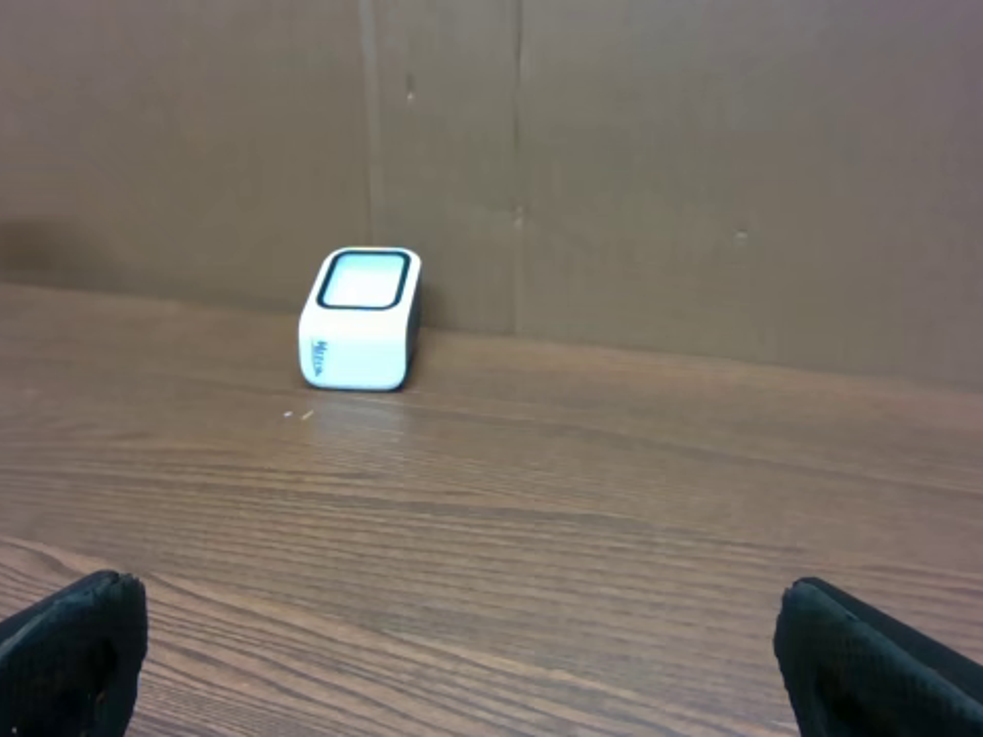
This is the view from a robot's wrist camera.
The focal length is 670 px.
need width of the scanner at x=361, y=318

My estimate is 3.8 in.

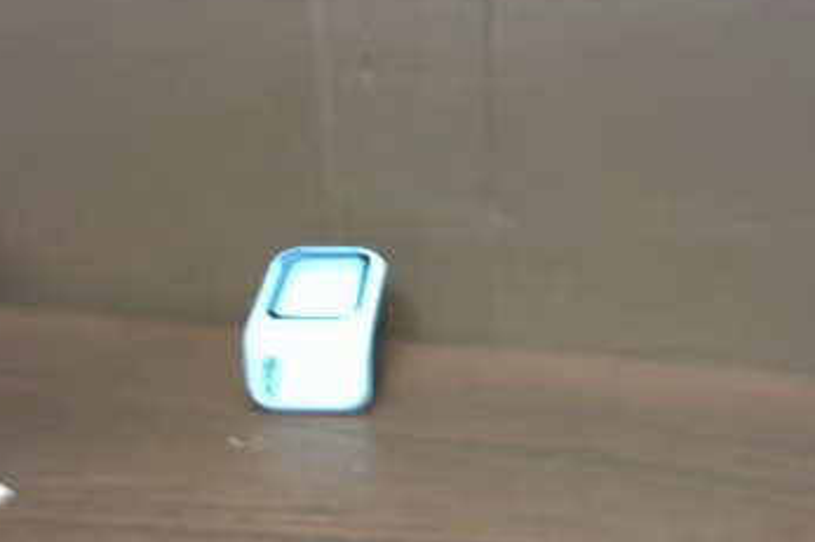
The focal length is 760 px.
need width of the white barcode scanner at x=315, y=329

My estimate is 4.0 in.

